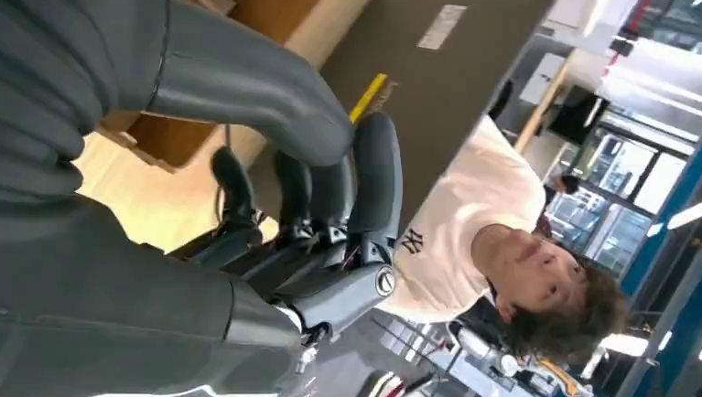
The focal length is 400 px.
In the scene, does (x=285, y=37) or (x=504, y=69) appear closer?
(x=285, y=37)

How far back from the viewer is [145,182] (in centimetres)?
41.0

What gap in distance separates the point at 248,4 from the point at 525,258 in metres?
0.65

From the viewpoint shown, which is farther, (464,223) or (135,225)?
(464,223)

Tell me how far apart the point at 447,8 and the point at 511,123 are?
2.69m

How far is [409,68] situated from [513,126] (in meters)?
2.71

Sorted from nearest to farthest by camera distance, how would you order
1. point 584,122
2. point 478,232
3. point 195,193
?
point 195,193 < point 478,232 < point 584,122

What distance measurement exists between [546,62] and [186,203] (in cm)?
283.1

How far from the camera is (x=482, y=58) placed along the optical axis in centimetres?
40.9

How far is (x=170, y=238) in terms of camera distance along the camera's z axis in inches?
18.97

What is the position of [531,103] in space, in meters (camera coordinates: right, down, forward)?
(1.247, -0.655, 2.705)

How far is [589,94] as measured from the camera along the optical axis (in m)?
2.79

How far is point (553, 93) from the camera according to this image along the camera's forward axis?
2.68 metres

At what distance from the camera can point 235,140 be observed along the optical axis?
48.7 cm

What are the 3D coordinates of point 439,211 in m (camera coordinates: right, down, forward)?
(0.201, 0.030, 0.893)

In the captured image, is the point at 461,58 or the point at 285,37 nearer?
the point at 285,37

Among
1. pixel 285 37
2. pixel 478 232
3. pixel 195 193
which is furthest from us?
pixel 478 232

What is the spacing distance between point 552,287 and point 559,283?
15 millimetres

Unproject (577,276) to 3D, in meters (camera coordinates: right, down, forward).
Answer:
(0.406, 0.140, 0.697)

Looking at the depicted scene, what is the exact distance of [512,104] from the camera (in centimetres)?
286.9

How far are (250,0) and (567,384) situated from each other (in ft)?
6.65

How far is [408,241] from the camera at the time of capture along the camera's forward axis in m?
0.91

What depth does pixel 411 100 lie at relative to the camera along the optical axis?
436 millimetres
